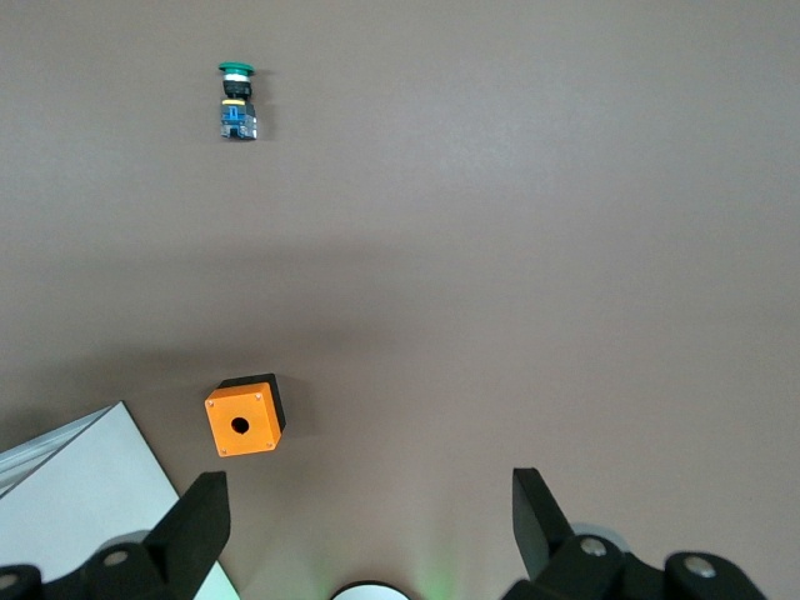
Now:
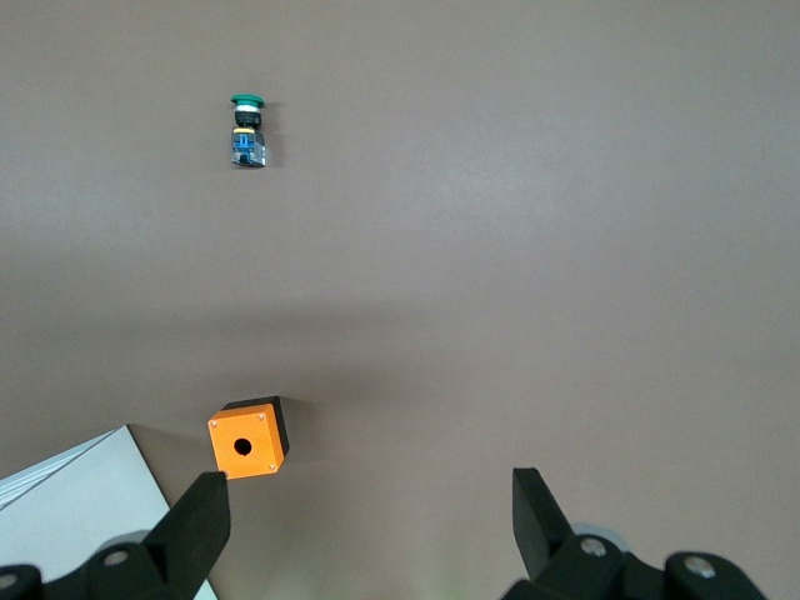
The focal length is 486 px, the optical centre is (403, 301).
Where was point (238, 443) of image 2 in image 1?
[235, 422]
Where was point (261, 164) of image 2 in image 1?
[252, 137]
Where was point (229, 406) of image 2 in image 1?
[225, 384]
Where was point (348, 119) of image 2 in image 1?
[343, 89]
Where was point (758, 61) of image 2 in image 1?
[775, 32]
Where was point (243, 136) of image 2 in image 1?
[232, 108]
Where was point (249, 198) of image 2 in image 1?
[240, 172]
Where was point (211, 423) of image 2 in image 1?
[208, 402]
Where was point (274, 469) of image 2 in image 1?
[271, 446]
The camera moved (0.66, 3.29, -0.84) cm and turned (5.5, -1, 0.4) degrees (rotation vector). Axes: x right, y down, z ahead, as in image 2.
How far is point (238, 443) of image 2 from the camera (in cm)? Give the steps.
Same point in image 1: (235, 422)
Lens distortion: small
Without the rotation = (235, 422) rotated by (-5.5, 1, -0.4) degrees = (241, 473)
Shift in y = 473 - 443 = 30 px
Pixels from centre = 473 - 301 = 172 px
Depth = (focal length · move down - pixels from centre · move ahead) / shift = (486 · 3.29 - 172 · (-0.84)) / 30 = (1598.94 - (-144.48)) / 30 = 1743.42 / 30 = 58.1 cm
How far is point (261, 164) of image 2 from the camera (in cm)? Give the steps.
Same point in image 1: (252, 137)
Lens distortion: small
Without the rotation = (252, 137) rotated by (-5.5, 1, -0.4) degrees = (264, 189)
Shift in y = 189 - 164 = 25 px
Pixels from centre = 189 - 301 = -112 px
Depth = (focal length · move down - pixels from centre · move ahead) / shift = (486 · 3.29 - (-112) · (-0.84)) / 25 = (1598.94 - 94.08) / 25 = 1504.86 / 25 = 60.2 cm
